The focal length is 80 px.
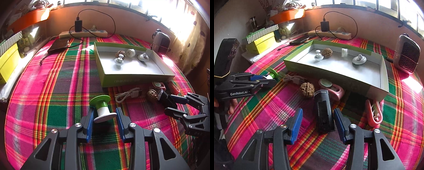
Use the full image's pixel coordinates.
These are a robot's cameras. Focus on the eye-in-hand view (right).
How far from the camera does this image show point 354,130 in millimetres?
67

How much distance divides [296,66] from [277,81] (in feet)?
0.213

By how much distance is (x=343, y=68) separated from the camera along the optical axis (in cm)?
20.4

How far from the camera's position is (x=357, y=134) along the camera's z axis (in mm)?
61

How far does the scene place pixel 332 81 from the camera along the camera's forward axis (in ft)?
0.524

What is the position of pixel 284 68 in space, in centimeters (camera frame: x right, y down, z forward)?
(-10.2, -5.1, 23.3)

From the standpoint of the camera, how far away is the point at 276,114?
0.135 metres

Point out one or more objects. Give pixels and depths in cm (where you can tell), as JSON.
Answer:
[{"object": "pink holder", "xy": [331, 87], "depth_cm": 14.1}, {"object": "green-walled shallow box", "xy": [384, 74], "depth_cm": 14.6}, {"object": "loose walnut", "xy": [307, 89], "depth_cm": 14.1}, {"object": "heater", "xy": [406, 53]}, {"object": "pink clip", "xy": [373, 113], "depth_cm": 11.1}]

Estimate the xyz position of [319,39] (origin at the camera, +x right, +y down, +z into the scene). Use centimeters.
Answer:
(0.4, -24.2, 39.5)

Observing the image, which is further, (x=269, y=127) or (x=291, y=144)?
(x=269, y=127)

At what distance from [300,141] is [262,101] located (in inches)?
5.03

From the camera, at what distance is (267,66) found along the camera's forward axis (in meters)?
0.259

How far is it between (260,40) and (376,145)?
0.592 metres

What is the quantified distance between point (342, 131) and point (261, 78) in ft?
0.689

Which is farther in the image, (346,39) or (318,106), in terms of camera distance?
(346,39)

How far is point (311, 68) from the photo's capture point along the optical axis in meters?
0.165

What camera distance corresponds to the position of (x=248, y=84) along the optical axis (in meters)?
0.109

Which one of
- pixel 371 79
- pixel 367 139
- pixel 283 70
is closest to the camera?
pixel 367 139
